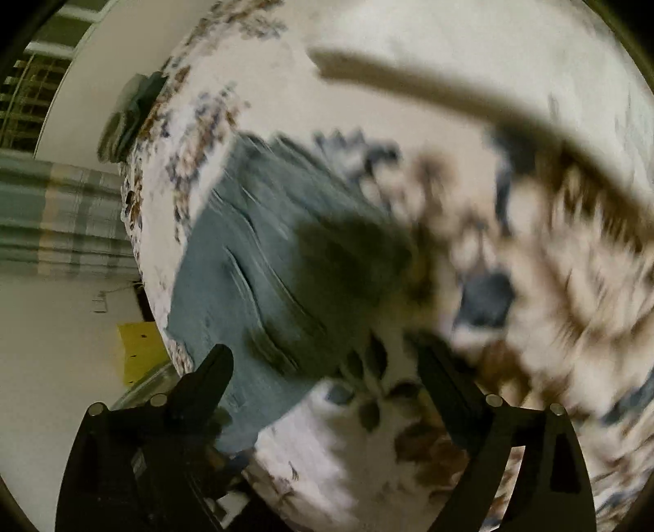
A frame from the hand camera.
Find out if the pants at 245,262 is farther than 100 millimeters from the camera yep
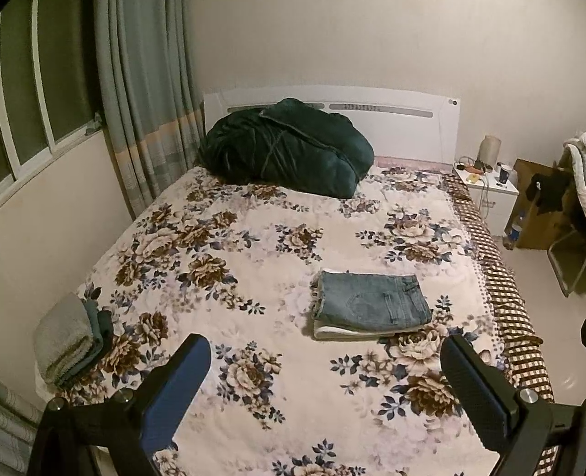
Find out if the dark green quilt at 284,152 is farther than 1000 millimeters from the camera yep
